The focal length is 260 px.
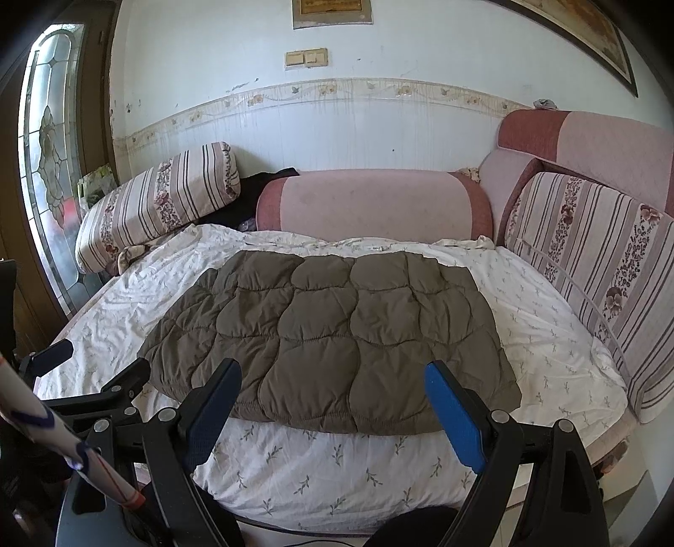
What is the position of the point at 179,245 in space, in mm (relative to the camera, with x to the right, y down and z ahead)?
(-532, -151, 776)

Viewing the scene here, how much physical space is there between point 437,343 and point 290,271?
0.257 m

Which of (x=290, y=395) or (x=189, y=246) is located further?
(x=189, y=246)

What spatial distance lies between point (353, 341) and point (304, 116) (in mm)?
961

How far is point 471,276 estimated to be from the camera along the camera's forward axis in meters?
0.422

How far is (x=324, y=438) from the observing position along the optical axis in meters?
0.288

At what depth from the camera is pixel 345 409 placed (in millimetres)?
254

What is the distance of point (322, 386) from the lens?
0.868ft

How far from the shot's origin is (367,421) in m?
0.248

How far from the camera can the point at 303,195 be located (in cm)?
80.1

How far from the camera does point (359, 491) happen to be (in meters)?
0.223

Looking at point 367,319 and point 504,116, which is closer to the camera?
point 367,319

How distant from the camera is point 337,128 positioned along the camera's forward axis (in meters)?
0.896

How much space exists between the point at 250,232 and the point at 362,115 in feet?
2.118

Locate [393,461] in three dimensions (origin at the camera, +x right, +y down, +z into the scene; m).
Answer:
(0.074, 0.207, 0.253)

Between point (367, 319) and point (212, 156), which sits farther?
point (212, 156)

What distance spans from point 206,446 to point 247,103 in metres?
1.186
